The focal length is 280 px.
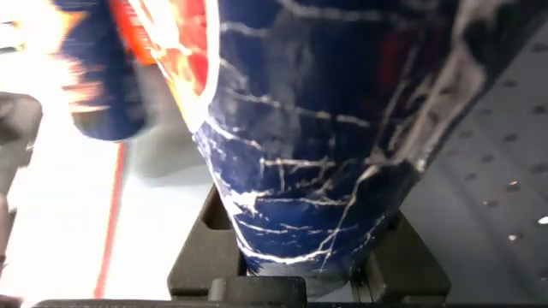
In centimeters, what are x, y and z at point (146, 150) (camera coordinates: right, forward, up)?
(-12.9, 29.2, 0.3)

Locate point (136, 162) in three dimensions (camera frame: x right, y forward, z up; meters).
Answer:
(-0.136, 0.283, -0.010)

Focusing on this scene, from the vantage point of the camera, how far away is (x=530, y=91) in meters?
0.164

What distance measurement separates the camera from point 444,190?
0.237 m

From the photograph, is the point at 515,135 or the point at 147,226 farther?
the point at 147,226

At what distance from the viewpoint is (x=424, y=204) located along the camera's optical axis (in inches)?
9.38

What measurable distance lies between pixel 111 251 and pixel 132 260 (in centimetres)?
2.2

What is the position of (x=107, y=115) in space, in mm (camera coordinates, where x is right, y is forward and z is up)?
(-116, 200, 27)

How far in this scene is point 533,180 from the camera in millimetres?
170

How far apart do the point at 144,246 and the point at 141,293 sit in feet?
0.117

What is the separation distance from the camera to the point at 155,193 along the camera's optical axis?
262 millimetres

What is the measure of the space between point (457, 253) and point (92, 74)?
28.8cm

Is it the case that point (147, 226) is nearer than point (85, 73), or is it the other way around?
point (85, 73)

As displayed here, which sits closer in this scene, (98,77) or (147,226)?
(98,77)

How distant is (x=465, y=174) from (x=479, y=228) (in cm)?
4.0

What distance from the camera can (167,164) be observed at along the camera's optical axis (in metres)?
0.279

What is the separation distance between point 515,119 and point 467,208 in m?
0.077

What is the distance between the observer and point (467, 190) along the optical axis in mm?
214

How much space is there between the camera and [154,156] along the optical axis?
0.286 meters

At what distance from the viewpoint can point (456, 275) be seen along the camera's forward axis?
208mm

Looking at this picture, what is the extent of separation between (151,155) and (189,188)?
0.061 metres
